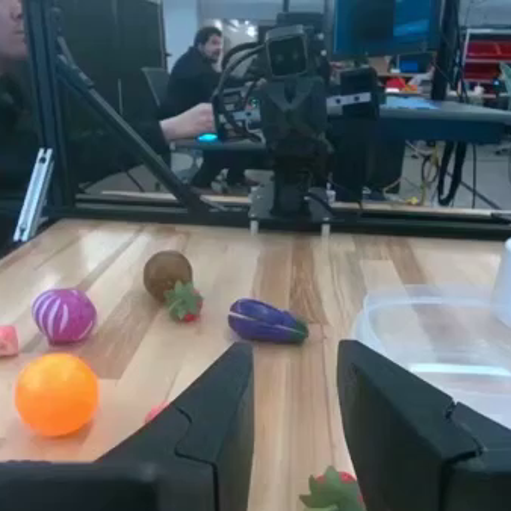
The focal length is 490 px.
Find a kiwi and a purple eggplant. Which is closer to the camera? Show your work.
Kiwi: pixel (168, 269), depth: about 50.1 cm
Purple eggplant: pixel (259, 322), depth: about 43.9 cm
Comparison: 43.9 < 50.1
Closer: purple eggplant
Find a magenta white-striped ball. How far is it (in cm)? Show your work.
Location: (64, 310)
Edge pixels: (34, 316), (96, 316)
Apparent size = 96 - 34 = 62 px
True size: about 5.1 cm
Depth = focal length * true size / apparent size = 490 * 5.1 / 62 = 40.3 cm
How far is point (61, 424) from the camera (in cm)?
31.4
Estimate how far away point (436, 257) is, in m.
0.659
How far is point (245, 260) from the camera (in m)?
0.629
